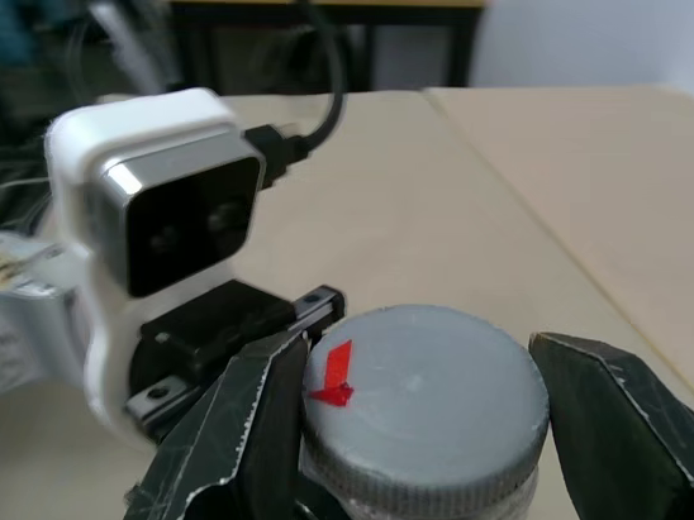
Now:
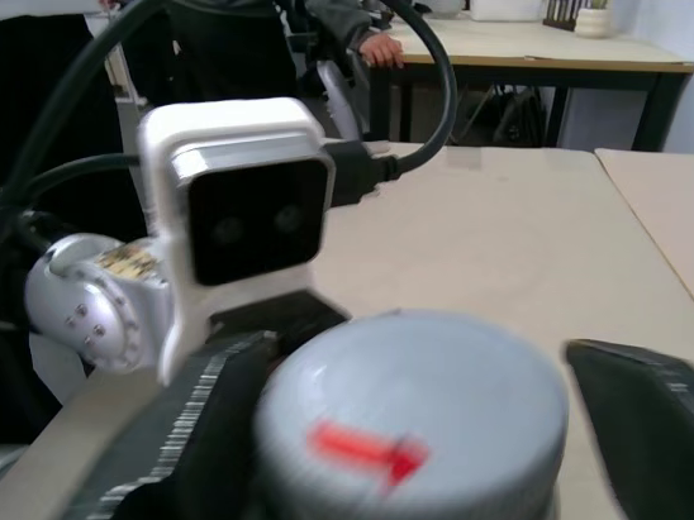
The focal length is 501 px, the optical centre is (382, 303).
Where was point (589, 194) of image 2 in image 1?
[430, 134]
